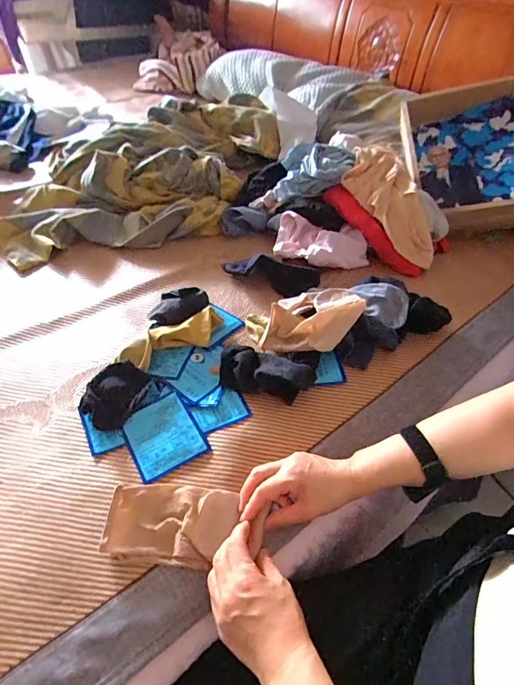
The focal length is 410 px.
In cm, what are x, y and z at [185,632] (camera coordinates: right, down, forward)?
(-7.1, 29.5, 40.9)

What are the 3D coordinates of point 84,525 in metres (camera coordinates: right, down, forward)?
(-0.190, 0.205, 0.464)

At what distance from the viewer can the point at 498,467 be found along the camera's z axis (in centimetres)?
40.3

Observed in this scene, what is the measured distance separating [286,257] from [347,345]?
8.57 inches

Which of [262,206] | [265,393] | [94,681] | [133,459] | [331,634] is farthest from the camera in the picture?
[262,206]

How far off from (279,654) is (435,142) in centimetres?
106.1

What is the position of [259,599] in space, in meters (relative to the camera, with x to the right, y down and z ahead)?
(0.004, 0.237, 0.366)

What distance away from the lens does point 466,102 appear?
93.2cm

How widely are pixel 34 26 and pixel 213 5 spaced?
82.5 cm

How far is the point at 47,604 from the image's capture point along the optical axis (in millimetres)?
414

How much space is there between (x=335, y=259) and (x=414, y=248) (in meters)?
0.14

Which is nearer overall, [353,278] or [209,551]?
[209,551]

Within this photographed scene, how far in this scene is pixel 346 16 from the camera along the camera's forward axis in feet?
5.04

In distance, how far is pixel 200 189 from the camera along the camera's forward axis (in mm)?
896

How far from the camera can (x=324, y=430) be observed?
1.773 ft

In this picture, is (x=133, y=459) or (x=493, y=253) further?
(x=493, y=253)

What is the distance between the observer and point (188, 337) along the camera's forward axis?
62.5cm

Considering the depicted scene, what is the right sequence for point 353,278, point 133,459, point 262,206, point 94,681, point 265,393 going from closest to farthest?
point 94,681
point 133,459
point 265,393
point 353,278
point 262,206

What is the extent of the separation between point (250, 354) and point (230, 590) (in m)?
0.31

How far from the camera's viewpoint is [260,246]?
0.84 metres

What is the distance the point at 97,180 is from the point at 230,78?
72.5 cm

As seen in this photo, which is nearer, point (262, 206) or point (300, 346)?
point (300, 346)

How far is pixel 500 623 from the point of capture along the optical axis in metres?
0.30
